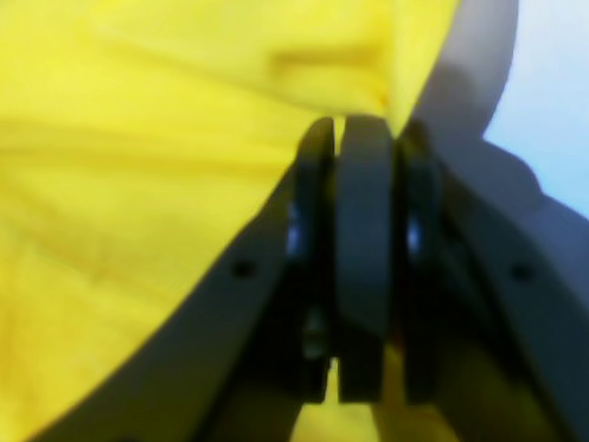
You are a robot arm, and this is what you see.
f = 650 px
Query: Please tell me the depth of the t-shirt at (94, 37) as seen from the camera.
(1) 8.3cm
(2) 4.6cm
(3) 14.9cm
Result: (3)
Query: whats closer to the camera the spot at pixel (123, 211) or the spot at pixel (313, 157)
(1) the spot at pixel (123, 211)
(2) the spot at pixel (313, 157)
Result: (2)
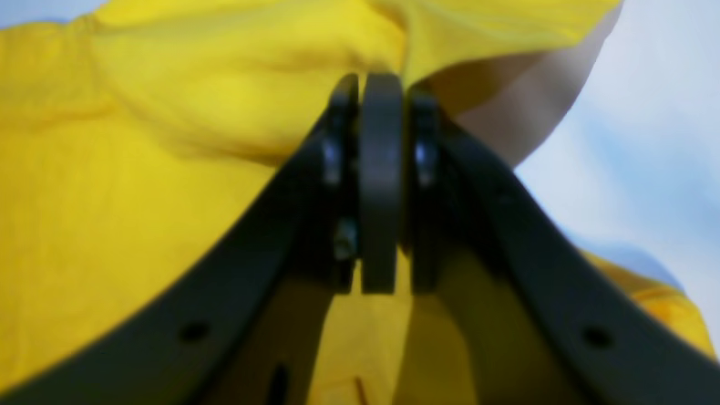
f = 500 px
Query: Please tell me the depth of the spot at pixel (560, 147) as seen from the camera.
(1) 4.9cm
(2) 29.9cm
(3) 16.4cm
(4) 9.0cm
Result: (3)
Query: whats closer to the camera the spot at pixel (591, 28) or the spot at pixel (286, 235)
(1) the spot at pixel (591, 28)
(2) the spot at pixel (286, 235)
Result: (2)
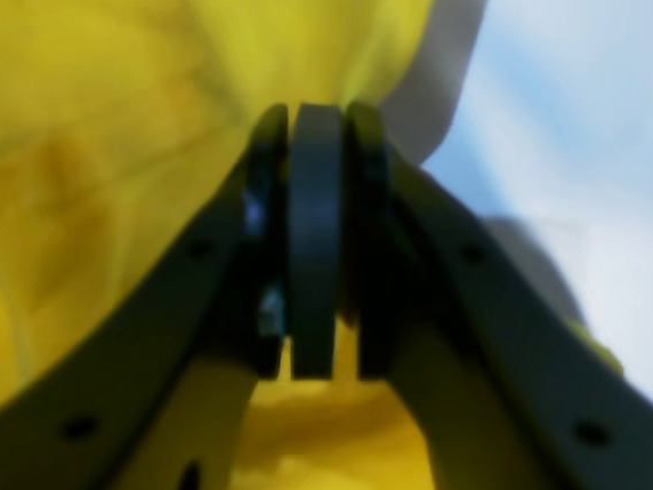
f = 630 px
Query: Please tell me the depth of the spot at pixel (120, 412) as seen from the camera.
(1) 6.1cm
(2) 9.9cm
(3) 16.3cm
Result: (1)
